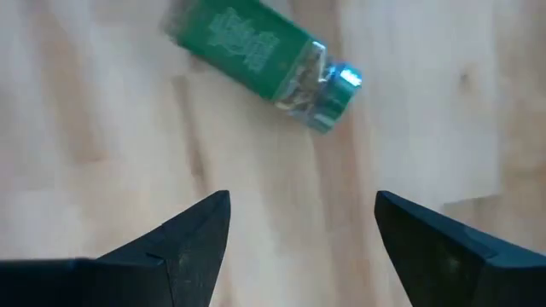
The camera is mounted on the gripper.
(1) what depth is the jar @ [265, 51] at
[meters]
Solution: about 0.14 meters
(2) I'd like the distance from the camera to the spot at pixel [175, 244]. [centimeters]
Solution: about 6 centimeters
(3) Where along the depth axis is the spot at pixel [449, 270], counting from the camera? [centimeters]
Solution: about 7 centimeters
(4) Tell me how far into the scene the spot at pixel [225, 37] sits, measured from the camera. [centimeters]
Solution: about 14 centimeters
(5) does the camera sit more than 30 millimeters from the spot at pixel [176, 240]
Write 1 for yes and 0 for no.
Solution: 1
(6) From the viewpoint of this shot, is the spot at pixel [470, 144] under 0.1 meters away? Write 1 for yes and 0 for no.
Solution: 0
